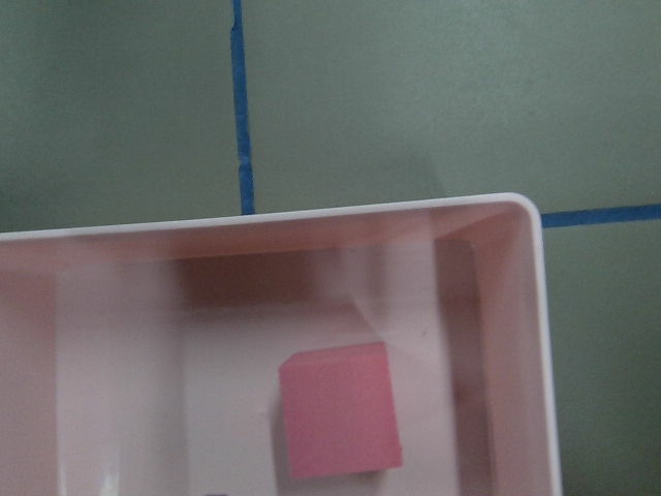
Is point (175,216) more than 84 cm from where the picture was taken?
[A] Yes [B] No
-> B
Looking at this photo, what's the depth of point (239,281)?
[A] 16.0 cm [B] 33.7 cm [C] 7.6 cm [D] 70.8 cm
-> B
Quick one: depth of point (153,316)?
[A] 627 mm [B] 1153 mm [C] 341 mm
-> C
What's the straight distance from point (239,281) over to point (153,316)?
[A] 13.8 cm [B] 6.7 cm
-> B
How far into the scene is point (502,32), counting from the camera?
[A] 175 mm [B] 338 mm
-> B
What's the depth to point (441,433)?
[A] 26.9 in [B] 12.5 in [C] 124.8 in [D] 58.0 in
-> B
